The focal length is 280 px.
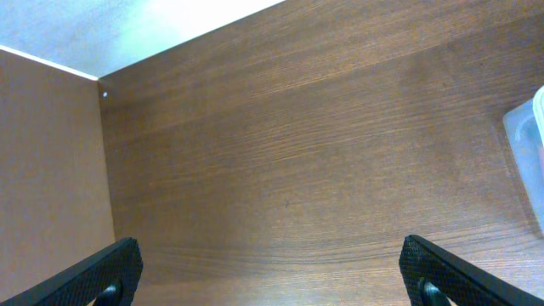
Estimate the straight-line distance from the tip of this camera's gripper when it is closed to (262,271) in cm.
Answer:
37.1

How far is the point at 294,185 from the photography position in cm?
42.5

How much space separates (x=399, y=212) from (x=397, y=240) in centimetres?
3.9

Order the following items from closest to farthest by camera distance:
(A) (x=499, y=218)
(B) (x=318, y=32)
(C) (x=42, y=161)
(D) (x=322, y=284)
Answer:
(A) (x=499, y=218), (D) (x=322, y=284), (B) (x=318, y=32), (C) (x=42, y=161)

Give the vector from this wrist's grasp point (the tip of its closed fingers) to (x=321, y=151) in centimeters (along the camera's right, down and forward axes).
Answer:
(7.5, -3.6, 31.9)

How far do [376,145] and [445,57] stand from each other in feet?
0.48

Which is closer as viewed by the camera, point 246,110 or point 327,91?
point 327,91

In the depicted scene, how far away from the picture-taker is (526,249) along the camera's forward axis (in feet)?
1.06

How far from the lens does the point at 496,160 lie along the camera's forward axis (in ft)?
1.11

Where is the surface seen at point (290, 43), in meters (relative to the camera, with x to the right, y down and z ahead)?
(0.029, -0.175, 0.441)

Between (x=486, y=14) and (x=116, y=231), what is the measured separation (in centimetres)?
69.9

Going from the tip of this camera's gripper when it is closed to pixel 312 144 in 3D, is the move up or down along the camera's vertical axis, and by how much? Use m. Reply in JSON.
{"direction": "up", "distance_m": 0.046}

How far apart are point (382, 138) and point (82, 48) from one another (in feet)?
1.70

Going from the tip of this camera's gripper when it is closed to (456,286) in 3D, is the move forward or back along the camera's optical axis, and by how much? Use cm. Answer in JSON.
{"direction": "back", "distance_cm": 2.7}

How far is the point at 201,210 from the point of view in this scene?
47.8 centimetres

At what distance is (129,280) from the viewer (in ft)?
0.29

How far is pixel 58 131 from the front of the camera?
1.614 ft

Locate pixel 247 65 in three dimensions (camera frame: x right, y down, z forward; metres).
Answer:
(-0.041, -0.147, 0.465)

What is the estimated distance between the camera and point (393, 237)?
37.4 cm

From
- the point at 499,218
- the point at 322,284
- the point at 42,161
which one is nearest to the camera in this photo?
the point at 499,218

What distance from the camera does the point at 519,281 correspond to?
1.066 feet

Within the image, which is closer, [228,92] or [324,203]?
[324,203]

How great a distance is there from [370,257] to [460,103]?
239 mm

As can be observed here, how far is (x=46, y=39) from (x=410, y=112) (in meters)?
0.57

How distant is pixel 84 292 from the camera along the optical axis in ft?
0.22

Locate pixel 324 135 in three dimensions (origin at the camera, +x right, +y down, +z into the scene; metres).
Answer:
(0.078, -0.027, 0.414)

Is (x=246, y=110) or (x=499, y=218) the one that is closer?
(x=499, y=218)
